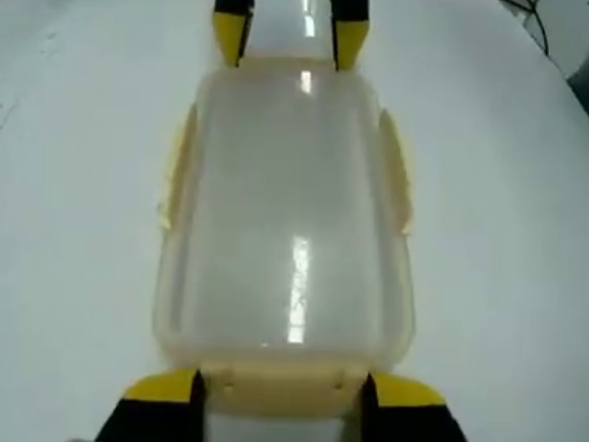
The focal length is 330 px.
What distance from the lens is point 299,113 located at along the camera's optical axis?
0.17 meters

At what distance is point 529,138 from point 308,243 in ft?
0.65

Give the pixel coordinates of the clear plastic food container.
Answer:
(286, 218)

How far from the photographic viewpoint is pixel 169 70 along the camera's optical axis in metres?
0.21

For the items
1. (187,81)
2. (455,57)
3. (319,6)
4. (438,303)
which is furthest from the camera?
(319,6)

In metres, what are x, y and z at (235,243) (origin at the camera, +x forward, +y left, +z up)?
(0.135, 0.025, -0.009)

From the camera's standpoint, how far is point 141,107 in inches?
7.59

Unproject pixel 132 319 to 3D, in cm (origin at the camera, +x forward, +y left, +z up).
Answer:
(13.1, 7.4, -4.5)

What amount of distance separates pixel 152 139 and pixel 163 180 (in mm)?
35

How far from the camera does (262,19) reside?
0.818 feet

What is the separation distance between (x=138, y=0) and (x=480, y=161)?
1.266 ft

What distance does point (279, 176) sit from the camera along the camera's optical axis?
152 millimetres

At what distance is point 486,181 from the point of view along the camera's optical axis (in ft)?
0.57

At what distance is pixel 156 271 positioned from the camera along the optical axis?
0.462 feet

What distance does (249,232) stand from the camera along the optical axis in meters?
0.14

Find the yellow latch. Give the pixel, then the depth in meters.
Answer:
(283, 384), 0.105 meters

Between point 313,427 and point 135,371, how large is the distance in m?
0.08

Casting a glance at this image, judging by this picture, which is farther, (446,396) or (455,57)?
(455,57)

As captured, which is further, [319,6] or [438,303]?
[319,6]
